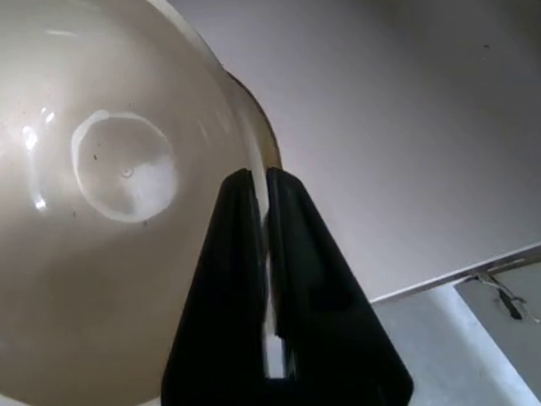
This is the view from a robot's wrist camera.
(1) In the actual world, the tilted bowl at pixel (14,181) is how far from the surface at (138,215)?
Solution: 5 centimeters.
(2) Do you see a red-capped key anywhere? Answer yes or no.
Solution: No.
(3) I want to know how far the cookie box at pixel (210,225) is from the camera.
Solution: I can't answer that: there isn't a cookie box in the photo.
(4) Check whether the distance from the camera to the surface at (118,398) is below 7.8 centimeters. Answer yes or no.
Solution: No.
